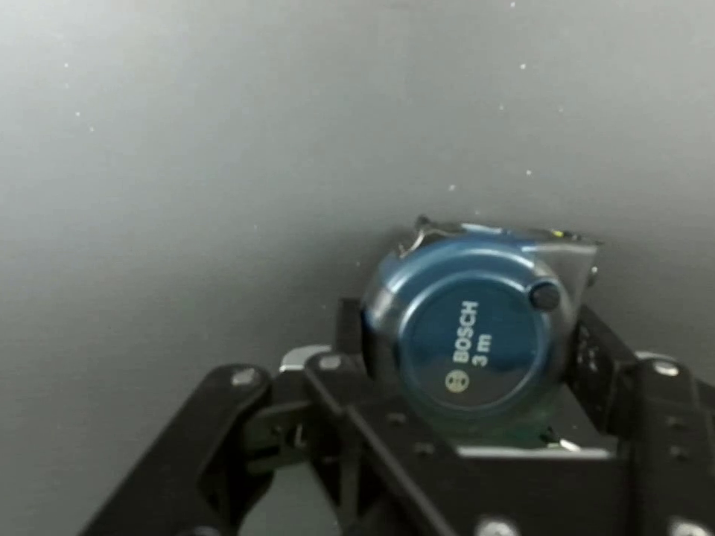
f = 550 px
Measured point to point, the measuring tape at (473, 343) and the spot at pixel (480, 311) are 0.9 cm apart.
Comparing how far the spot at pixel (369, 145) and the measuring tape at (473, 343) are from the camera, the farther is the spot at pixel (369, 145).
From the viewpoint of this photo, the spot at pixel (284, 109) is 17.0 cm away.
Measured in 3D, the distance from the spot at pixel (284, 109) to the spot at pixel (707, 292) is 14.9 cm.
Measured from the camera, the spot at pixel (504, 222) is 17.5 cm away.
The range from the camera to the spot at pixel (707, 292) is 17.8 cm.
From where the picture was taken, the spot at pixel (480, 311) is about 14.3 cm away.
